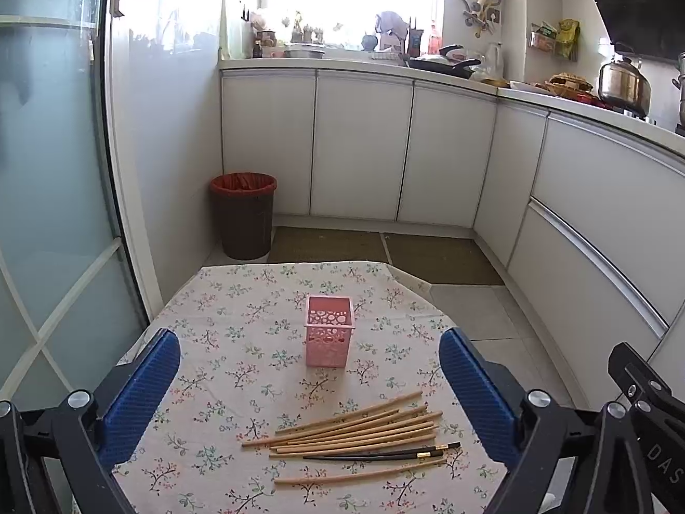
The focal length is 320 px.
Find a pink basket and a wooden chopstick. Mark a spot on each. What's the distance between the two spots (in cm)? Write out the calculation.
Pink basket: pixel (330, 315), depth ≈ 54.5 cm
Wooden chopstick: pixel (439, 461), depth ≈ 35.1 cm
Gap across the image ≈ 23.7 cm
Depth gap = 54.5 - 35.1 = 19.4 cm
Distance = sqrt(gap across the image^2 + depth gap^2) = sqrt(23.7^2 + 19.4^2) = 30.6 cm
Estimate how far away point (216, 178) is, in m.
1.248
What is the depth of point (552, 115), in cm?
78.7
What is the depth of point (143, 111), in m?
0.682
